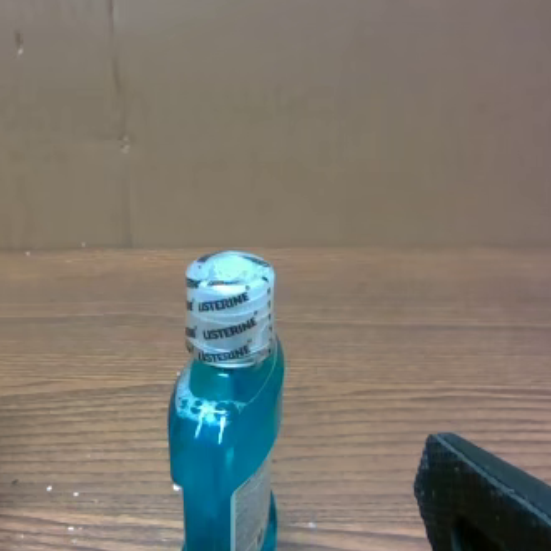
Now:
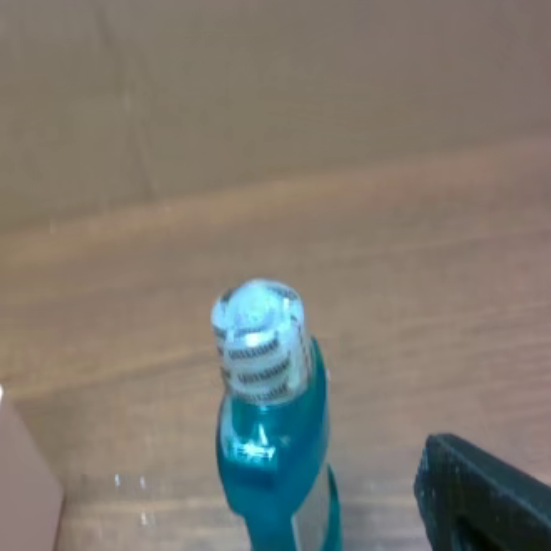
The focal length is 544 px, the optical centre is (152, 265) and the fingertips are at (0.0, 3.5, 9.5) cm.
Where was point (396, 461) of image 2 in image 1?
[338, 504]
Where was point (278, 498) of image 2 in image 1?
[222, 472]
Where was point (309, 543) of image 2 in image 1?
[246, 541]
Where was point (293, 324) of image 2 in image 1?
[263, 284]
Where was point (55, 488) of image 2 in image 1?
out of view
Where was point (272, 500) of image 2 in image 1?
[216, 474]
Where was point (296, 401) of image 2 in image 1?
[254, 369]
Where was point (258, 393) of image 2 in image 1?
[220, 353]
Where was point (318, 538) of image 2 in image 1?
[254, 544]
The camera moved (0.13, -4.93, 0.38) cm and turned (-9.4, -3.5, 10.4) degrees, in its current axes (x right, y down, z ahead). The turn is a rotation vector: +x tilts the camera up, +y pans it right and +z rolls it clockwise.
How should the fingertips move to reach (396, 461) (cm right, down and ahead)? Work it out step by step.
Match in image 1: (338, 504)
Lens distortion: small
Corrected for the turn = (338, 504) rotated by (9.4, 3.5, -10.4) degrees = (397, 370)
Disparity in y = 370 - 461 = -91 px
Pixels from centre = 370 - 265 = 105 px
Depth = (focal length * move down - pixels from centre * move ahead) / disparity = (544 * (-4.93) - 105 * 0.38) / (-91) = (-2681.92 - 39.9) / (-91) = -2721.82 / (-91) = 29.9 cm
Right of the camera: about 13.6 cm
Down from the camera: about 10.9 cm
From the fingertips = (right, down, depth) - fingertips = (13.6, 10.9, 29.9) - (0.0, 3.5, 9.5) = (13.6, 7.4, 20.4) cm
Between the fingers? no
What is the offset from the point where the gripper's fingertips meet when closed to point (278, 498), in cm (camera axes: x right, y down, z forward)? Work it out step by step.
Match in image 1: (222, 472)
Lens distortion: small
Corrected for the turn = (222, 472) rotated by (9.4, 3.5, -10.4) degrees = (279, 359)
Disparity in y = 359 - 498 = -139 px
Pixels from centre = 359 - 265 = 94 px
Depth = (focal length * move down - pixels from centre * move ahead) / disparity = (544 * (-4.93) - 94 * 0.38) / (-139) = (-2681.92 - 35.72) / (-139) = -2717.64 / (-139) = 19.6 cm
Right of the camera = (x - centre x) * depth / focal length = (278 - 152) * 19.6 / 544 = 4.5 cm
Down from the camera = (y - centre y) * depth / focal length = (498 - 265) * 19.6 / 544 = 8.4 cm
From the fingertips = (right, down, depth) - fingertips = (4.5, 8.4, 19.6) - (0.0, 3.5, 9.5) = (4.5, 4.9, 10.1) cm
Between the fingers? no
